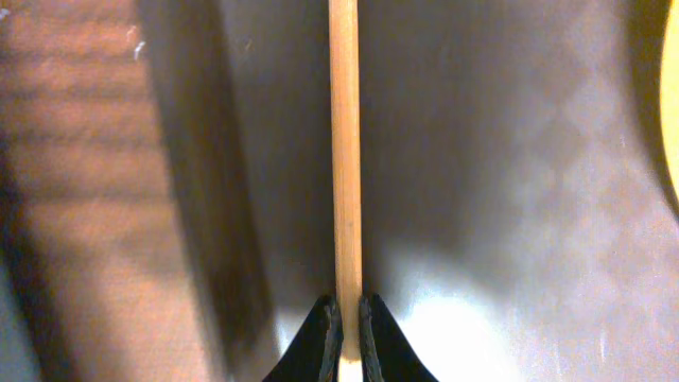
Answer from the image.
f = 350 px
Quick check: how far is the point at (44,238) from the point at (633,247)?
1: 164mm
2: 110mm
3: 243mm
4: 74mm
1
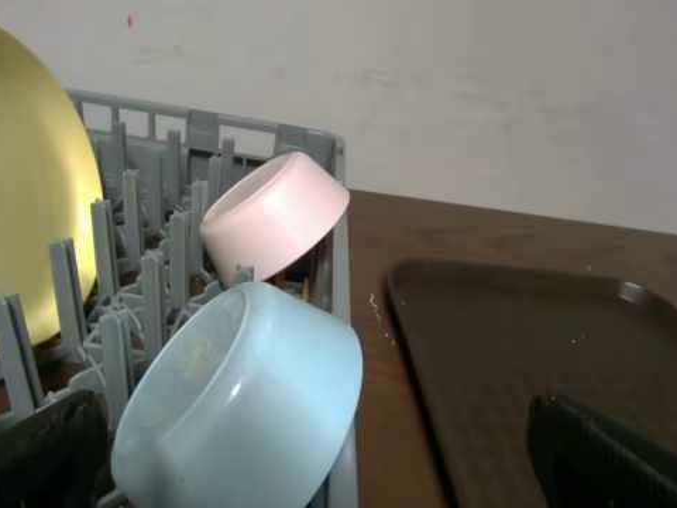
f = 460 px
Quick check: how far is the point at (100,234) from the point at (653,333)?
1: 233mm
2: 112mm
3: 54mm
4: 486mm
4
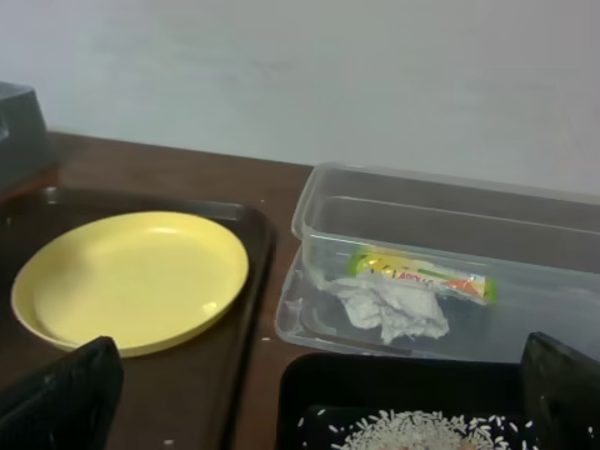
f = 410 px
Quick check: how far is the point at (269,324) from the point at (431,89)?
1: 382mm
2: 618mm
1
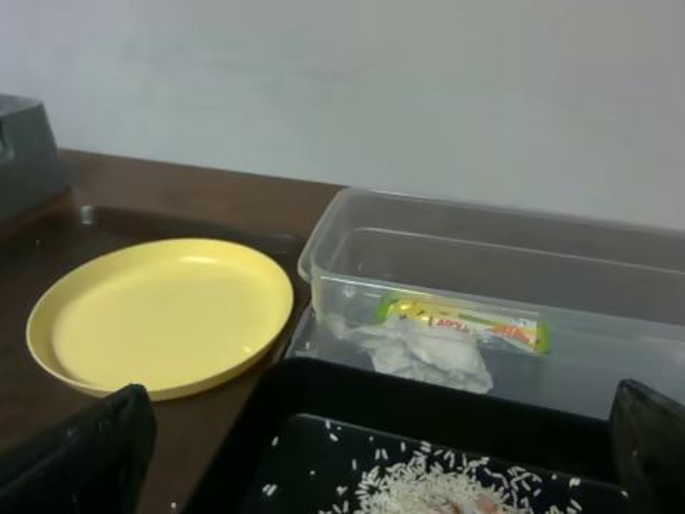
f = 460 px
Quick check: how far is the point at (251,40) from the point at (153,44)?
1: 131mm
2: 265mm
1
